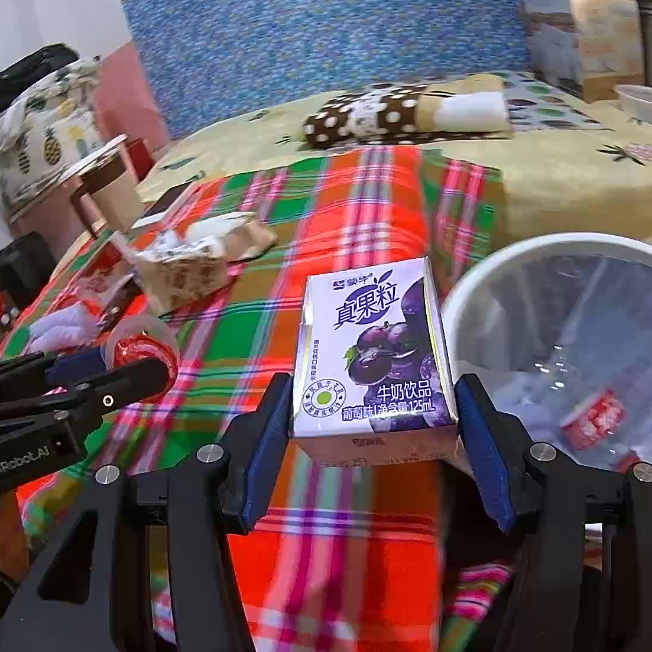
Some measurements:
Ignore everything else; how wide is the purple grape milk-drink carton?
Somewhere near 50 millimeters.
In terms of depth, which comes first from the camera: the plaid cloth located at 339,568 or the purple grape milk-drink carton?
That would be the purple grape milk-drink carton.
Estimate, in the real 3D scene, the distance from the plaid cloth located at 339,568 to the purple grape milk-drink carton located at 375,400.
93 millimeters or so.
